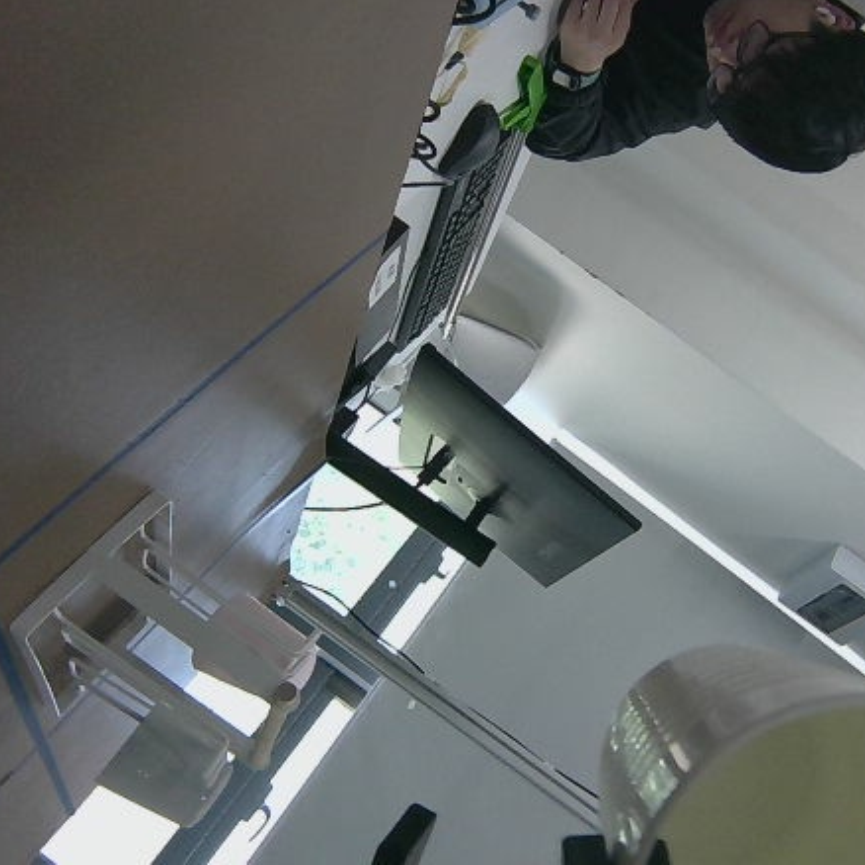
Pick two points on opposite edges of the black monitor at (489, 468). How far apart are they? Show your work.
Physical size ~ 31.4 cm
Edges: (403, 396), (593, 556)
Size in pixels = sqrt((593 - 403)**2 + (556 - 396)**2) = 248 px
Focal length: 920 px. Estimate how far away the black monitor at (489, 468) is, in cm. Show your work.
Distance from the camera = focal length * physical size / size in pixels = 920 * 31.4 / 248 = 116.5 cm
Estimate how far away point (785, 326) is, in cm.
250.0
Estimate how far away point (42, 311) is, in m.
0.407
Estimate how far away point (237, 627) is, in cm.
69.1
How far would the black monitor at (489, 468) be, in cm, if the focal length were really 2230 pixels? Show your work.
Distance from the camera = focal length * physical size / size in pixels = 2230 * 31.4 / 248 = 282.3 cm
